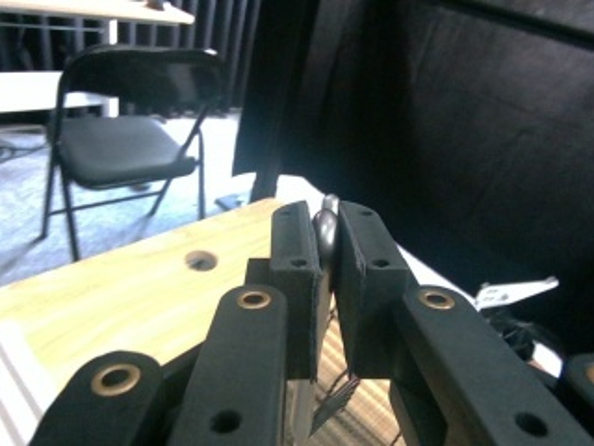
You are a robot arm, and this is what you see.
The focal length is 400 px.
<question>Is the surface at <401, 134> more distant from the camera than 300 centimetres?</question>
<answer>No</answer>
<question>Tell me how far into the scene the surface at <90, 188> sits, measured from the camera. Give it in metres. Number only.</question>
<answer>1.055</answer>
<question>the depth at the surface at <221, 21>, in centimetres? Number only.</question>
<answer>237.9</answer>
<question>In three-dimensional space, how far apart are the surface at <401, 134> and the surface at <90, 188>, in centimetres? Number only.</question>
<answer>104.0</answer>
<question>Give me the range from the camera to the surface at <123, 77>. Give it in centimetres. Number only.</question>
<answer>94.9</answer>
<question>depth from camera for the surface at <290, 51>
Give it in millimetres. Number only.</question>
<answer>1434</answer>
